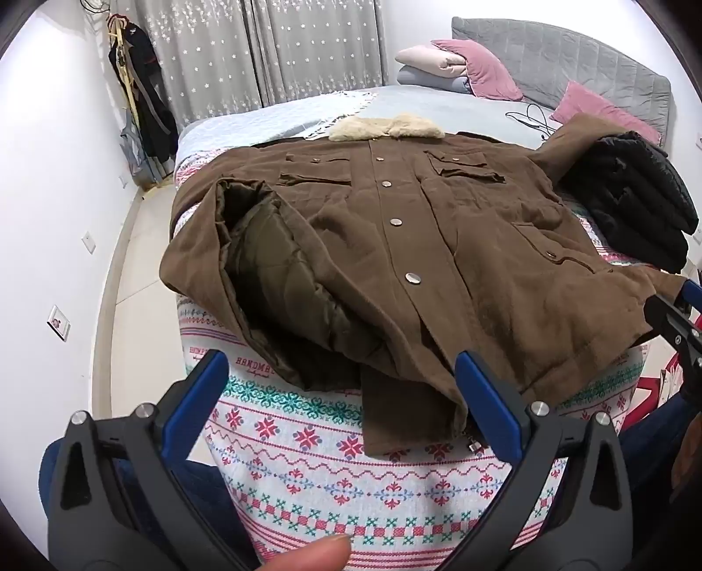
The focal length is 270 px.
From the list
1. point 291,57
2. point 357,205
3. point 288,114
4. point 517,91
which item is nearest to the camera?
point 357,205

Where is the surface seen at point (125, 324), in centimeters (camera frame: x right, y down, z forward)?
(-83.8, 18.2, 80.0)

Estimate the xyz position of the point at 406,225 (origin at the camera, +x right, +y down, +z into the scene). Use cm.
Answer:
(7.2, -5.7, 28.6)

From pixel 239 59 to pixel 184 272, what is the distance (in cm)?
230.6

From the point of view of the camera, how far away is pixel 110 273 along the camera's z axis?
3.009ft

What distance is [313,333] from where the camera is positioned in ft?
0.498

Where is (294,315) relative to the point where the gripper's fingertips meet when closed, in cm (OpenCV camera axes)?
(-2.7, -1.3, 2.6)

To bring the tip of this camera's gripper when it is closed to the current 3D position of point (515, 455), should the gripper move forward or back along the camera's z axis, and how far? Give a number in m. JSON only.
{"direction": "back", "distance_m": 0.079}

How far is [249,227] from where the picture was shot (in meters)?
0.187

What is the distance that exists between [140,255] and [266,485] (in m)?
1.403

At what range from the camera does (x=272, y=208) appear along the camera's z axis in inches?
7.35

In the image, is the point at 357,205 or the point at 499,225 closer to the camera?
the point at 499,225

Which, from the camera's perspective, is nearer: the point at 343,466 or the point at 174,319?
the point at 343,466

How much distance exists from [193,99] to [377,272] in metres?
2.271

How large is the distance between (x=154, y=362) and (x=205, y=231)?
0.763m

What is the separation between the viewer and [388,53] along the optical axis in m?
2.001

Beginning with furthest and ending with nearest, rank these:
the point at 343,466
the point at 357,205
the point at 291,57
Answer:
the point at 291,57 > the point at 357,205 > the point at 343,466

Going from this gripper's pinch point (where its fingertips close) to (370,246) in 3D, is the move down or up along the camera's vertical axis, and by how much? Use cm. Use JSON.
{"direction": "up", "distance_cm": 6.4}

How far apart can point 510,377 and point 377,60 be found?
2.951 metres

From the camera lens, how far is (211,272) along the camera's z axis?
0.173 metres

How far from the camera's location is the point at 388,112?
32.51 inches

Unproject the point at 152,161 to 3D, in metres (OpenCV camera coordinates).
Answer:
(-1.467, -0.910, 1.598)

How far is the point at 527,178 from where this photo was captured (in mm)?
367

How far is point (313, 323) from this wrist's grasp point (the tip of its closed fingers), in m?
0.026

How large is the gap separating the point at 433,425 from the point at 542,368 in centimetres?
8.1

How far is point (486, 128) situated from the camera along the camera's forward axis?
682mm

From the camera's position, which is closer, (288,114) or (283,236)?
(283,236)
